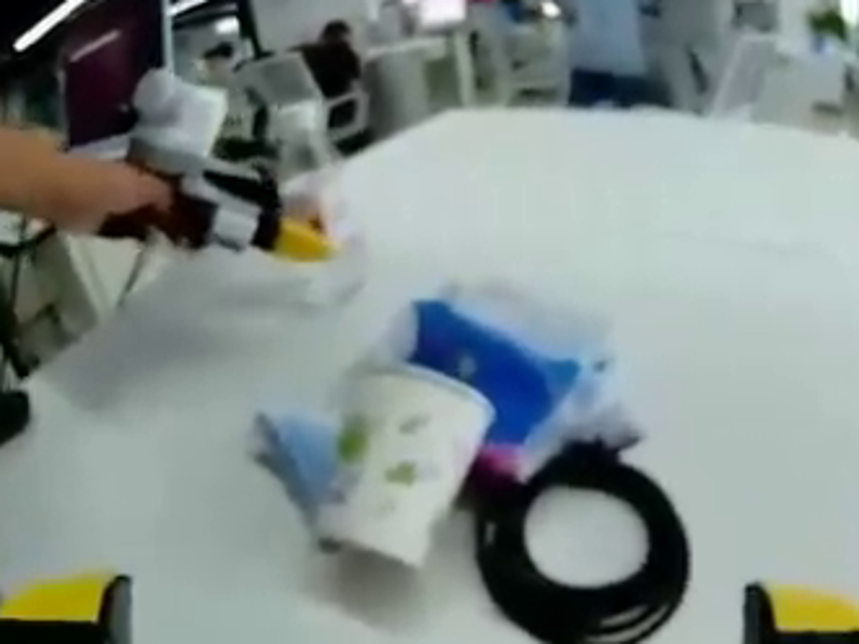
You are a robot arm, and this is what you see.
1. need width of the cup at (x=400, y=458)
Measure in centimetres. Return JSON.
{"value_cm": 5.9}
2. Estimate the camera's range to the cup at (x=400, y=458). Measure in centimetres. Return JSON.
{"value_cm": 23.0}
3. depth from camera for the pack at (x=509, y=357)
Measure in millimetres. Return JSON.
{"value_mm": 307}
